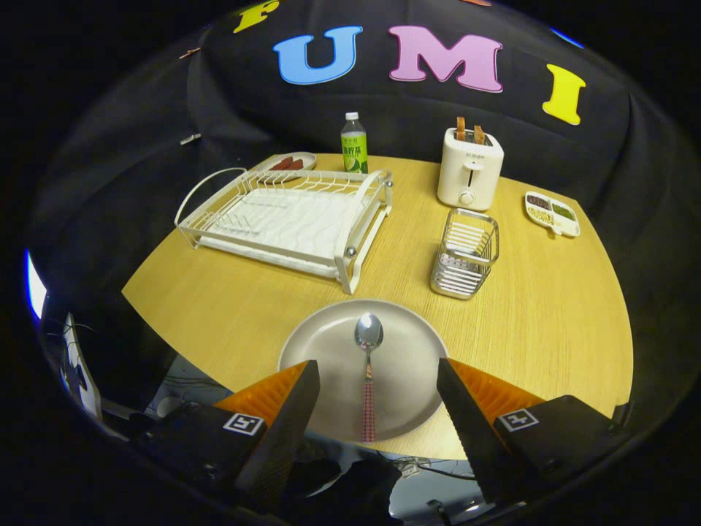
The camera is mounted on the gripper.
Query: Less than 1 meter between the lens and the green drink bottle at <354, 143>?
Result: Yes
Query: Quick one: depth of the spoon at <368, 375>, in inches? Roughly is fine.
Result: 9 inches
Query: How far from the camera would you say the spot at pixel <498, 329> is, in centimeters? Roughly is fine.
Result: 26 centimeters
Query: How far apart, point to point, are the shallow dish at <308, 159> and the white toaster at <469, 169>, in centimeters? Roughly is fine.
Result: 50 centimeters
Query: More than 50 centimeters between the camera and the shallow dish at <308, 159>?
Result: Yes
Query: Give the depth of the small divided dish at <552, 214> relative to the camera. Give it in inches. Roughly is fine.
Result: 15 inches
